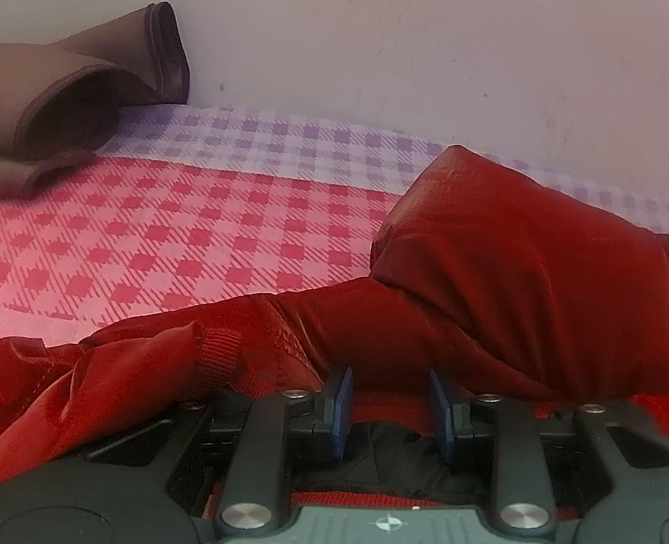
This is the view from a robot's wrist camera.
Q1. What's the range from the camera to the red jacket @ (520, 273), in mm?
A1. approx. 158 mm

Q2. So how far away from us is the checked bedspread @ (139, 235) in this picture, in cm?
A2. approx. 25.0 cm

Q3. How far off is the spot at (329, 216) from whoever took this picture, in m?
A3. approx. 0.296 m

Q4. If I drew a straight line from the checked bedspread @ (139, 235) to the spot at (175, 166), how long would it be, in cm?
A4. approx. 8.6 cm

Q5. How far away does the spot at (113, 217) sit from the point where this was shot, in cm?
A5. approx. 26.0 cm

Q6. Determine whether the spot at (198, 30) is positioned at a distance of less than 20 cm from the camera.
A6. nope

